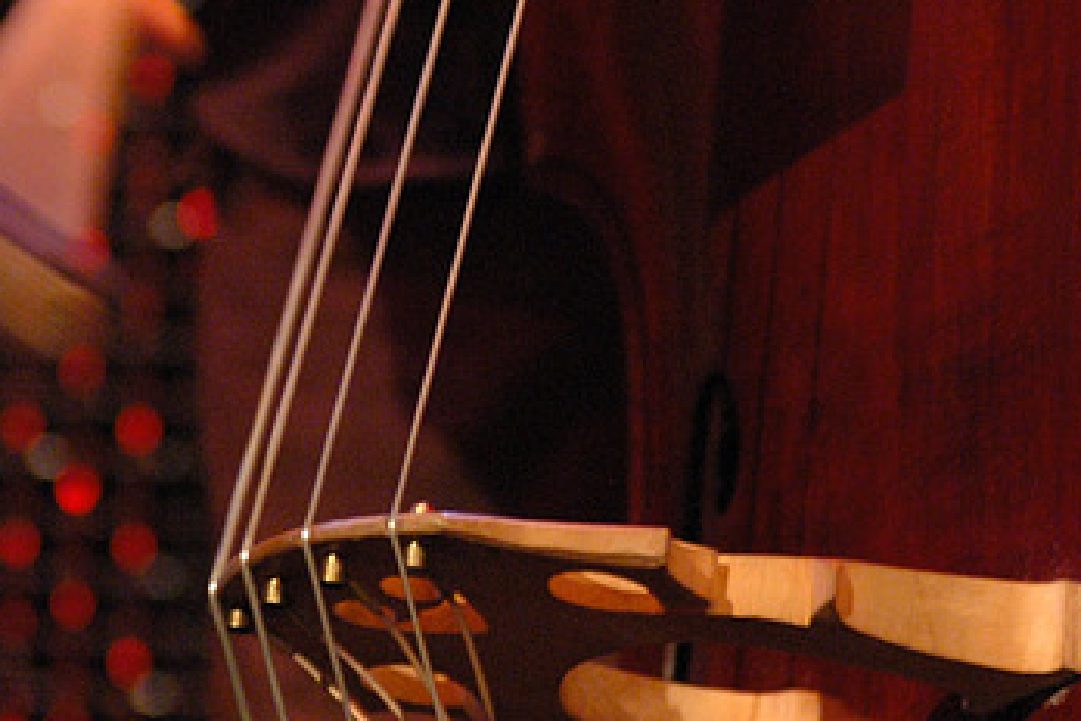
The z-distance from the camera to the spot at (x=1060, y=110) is 0.675 m.
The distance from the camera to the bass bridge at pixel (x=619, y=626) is 0.639 m.
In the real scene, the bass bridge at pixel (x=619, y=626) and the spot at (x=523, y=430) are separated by 0.278 m, point to point.
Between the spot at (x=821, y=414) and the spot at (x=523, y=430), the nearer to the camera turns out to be the spot at (x=821, y=414).
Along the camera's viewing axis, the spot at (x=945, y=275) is 0.689 m out.
